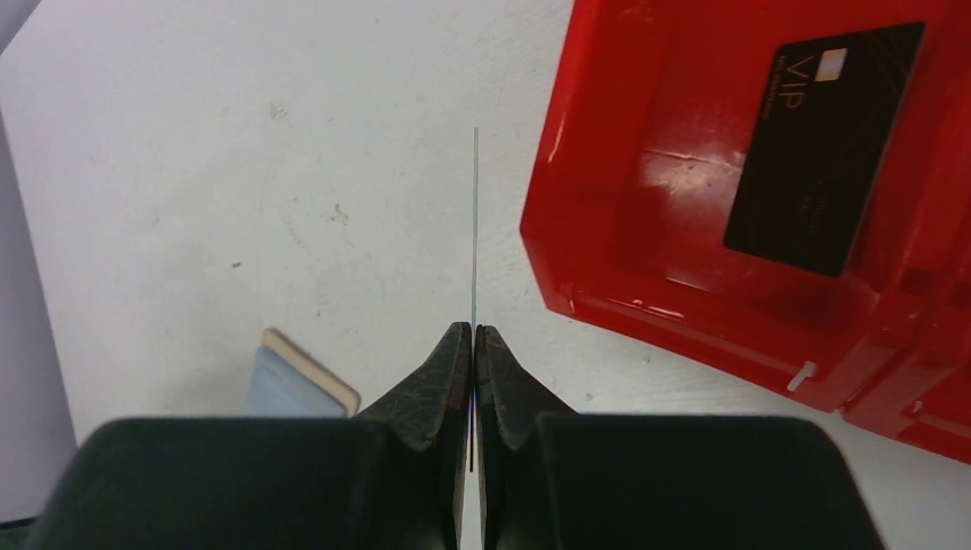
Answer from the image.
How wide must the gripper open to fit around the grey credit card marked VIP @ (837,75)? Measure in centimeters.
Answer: 5.2 centimeters
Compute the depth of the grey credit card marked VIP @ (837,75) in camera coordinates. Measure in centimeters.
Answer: 18.1 centimeters
